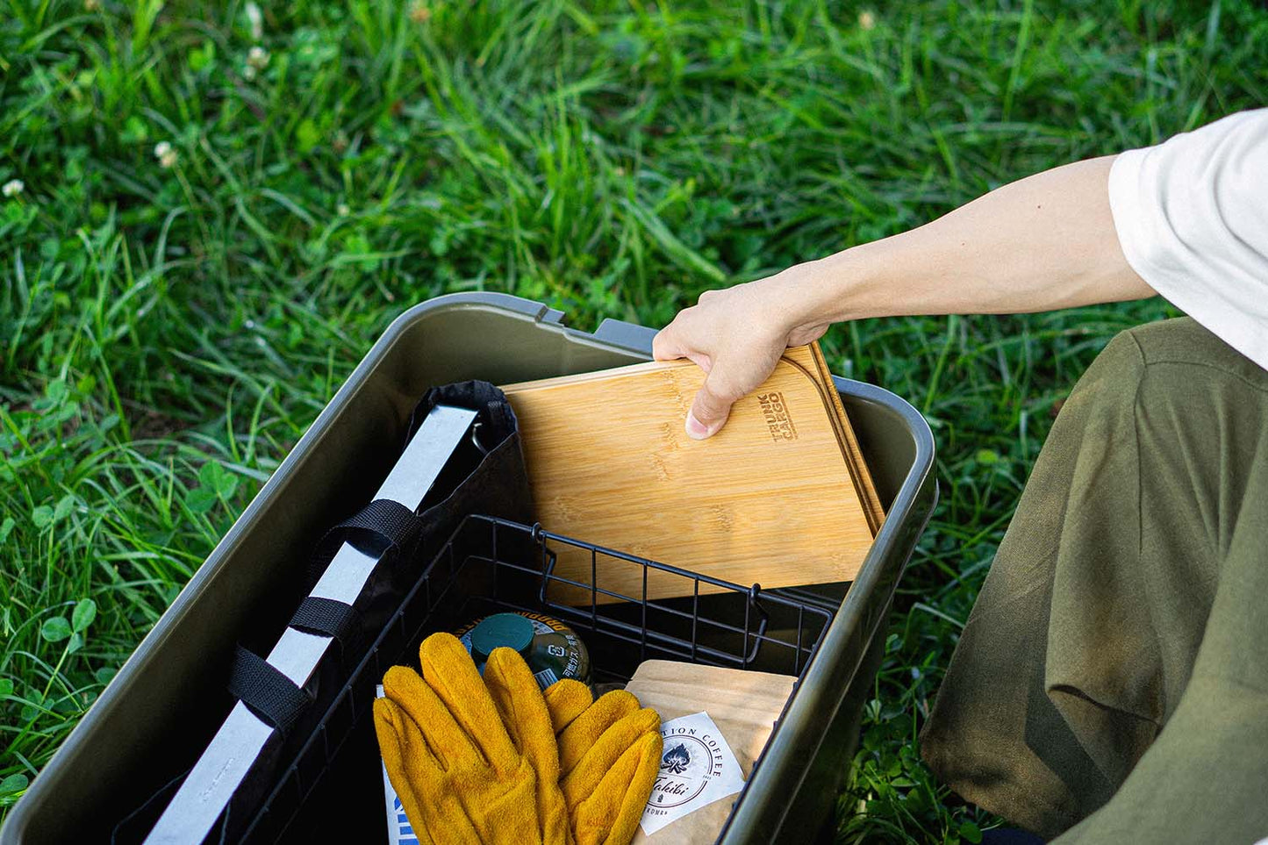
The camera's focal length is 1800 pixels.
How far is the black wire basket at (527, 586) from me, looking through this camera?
approximately 123.2 cm
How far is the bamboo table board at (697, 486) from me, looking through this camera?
approximately 116.9 cm
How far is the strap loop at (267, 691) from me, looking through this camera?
approximately 102.1 cm
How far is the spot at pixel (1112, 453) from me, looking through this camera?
approximately 101.8 cm
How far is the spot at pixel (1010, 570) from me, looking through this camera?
approximately 108.9 cm
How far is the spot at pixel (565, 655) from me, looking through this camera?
approximately 113.4 cm
